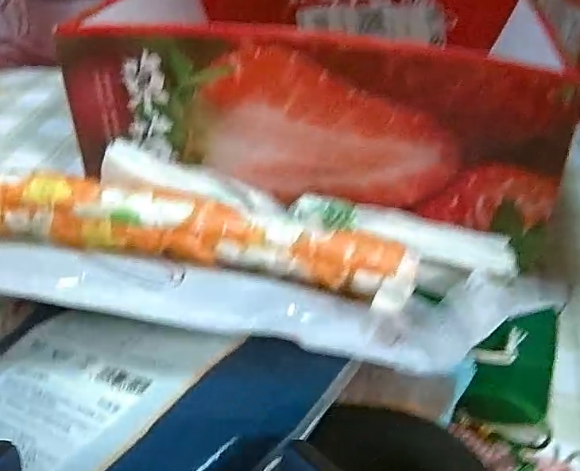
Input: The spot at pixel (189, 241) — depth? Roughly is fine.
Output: I'd estimate 20 cm.
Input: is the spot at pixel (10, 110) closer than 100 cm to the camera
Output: yes
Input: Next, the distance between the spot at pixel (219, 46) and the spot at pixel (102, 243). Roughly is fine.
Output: About 16 cm.
